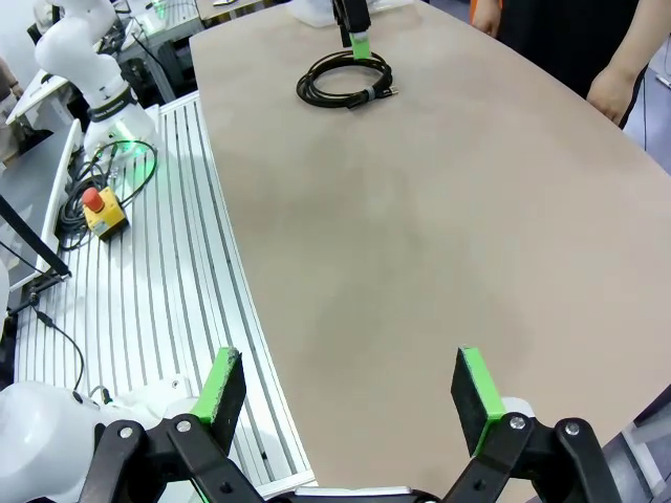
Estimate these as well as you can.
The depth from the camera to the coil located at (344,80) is 598 millimetres.
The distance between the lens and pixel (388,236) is 404 millimetres.
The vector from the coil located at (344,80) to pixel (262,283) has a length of 400 millimetres.
